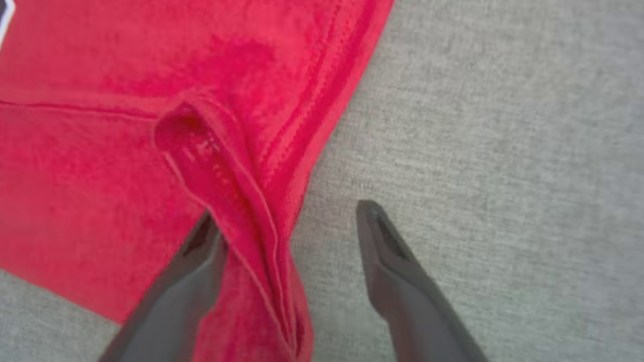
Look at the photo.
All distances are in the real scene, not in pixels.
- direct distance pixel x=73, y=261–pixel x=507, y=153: 152 mm
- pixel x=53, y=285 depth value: 118 mm
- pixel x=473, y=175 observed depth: 121 mm
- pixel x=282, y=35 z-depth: 119 mm
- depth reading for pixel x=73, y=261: 116 mm
